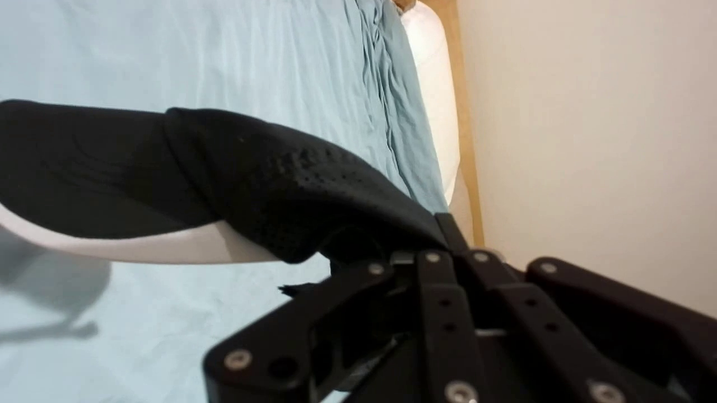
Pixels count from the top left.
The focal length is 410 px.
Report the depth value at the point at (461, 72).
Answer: 146 cm.
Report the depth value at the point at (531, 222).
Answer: 161 cm.
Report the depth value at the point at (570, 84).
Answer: 136 cm.
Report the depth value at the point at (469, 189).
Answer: 163 cm.
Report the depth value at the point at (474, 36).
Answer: 141 cm.
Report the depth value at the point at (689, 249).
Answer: 138 cm.
